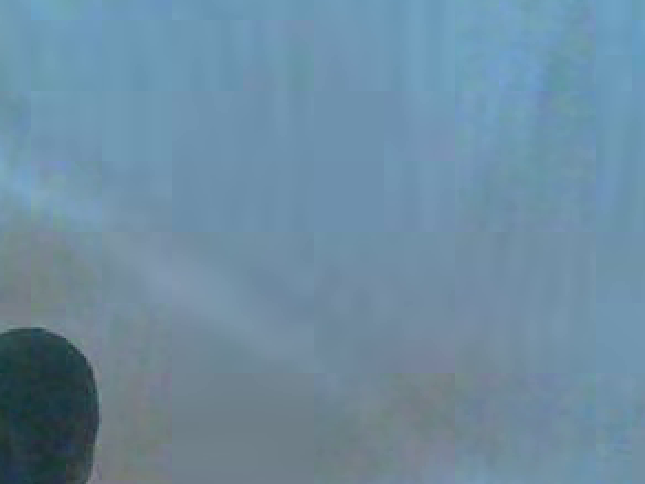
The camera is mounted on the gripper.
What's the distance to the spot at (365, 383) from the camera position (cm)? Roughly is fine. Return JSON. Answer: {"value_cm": 18}
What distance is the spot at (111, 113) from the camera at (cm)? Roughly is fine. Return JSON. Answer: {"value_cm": 13}
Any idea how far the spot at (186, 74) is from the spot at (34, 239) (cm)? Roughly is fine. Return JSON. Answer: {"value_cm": 4}
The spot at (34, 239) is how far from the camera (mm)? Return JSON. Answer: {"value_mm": 152}
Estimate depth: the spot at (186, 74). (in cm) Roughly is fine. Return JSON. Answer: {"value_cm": 13}
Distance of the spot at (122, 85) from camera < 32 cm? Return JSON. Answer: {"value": true}
